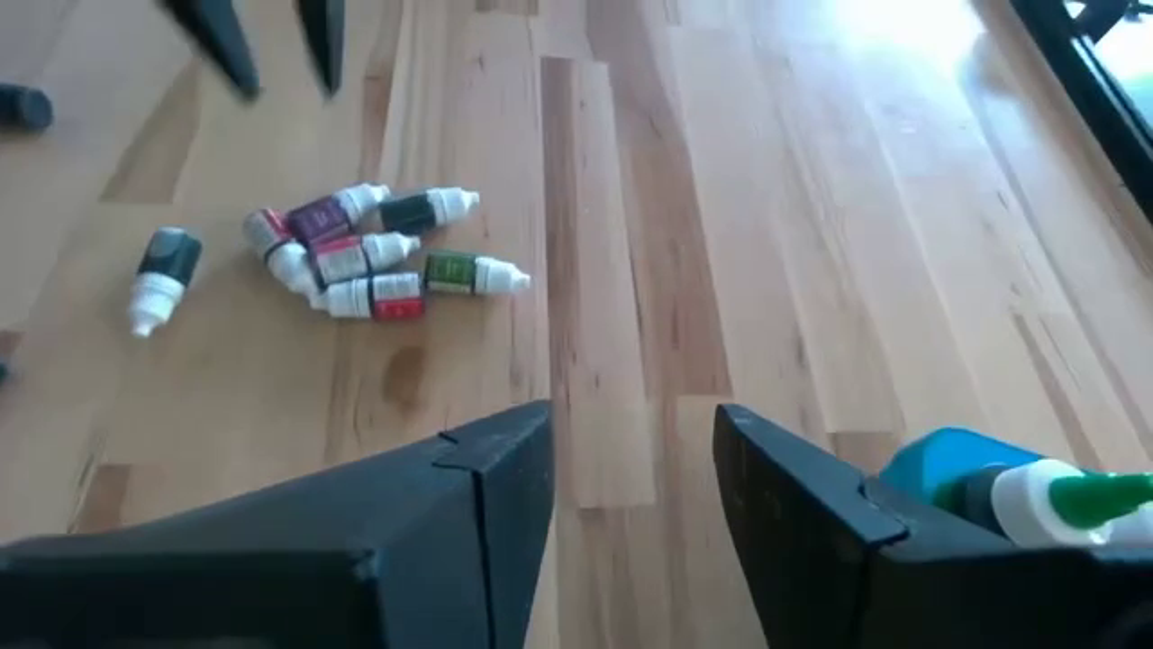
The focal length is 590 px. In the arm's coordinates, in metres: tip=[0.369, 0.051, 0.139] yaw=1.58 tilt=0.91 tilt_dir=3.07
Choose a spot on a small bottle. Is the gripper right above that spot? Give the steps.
Small bottle: pixel (170, 260)
Where the gripper would land: (574, 563)
Gap right in the picture ~ -0.183 m
Gap up in the picture ~ 0.115 m
Picture right, in the arm's axes = (cos(yaw), sin(yaw)) = (cos(1.58), sin(1.58)) = (-0.009, 1.000)
Picture up, in the arm's axes = (-sin(yaw), cos(yaw)) = (-1.000, -0.009)
Move = gap right * picture right + gap up * picture up = -0.183 * (-0.009, 1.000) + 0.115 * (-1.000, -0.009) = (-0.113, -0.184) m
New position = tip + move = (0.369, 0.051) + (-0.113, -0.184) = (0.256, -0.133) m
Distance to move = sqrt((-0.113)**2 + (-0.184)**2) = 0.216 m
Lined up (within 0.02 m)? 0.216 >= 0.02, so no
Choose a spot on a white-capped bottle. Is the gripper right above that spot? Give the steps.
White-capped bottle: pixel (350, 258)
Where the gripper would land: (574, 563)
Gap right in the picture ~ -0.108 m
Gap up in the picture ~ 0.124 m
Picture right, in the arm's axes = (cos(yaw), sin(yaw)) = (cos(1.58), sin(1.58)) = (-0.009, 1.000)
Picture up, in the arm's axes = (-sin(yaw), cos(yaw)) = (-1.000, -0.009)
Move = gap right * picture right + gap up * picture up = -0.108 * (-0.009, 1.000) + 0.124 * (-1.000, -0.009) = (-0.123, -0.109) m
New position = tip + move = (0.369, 0.051) + (-0.123, -0.109) = (0.246, -0.058) m
Distance to move = sqrt((-0.123)**2 + (-0.109)**2) = 0.164 m
Lined up (within 0.02 m)? 0.164 >= 0.02, so no
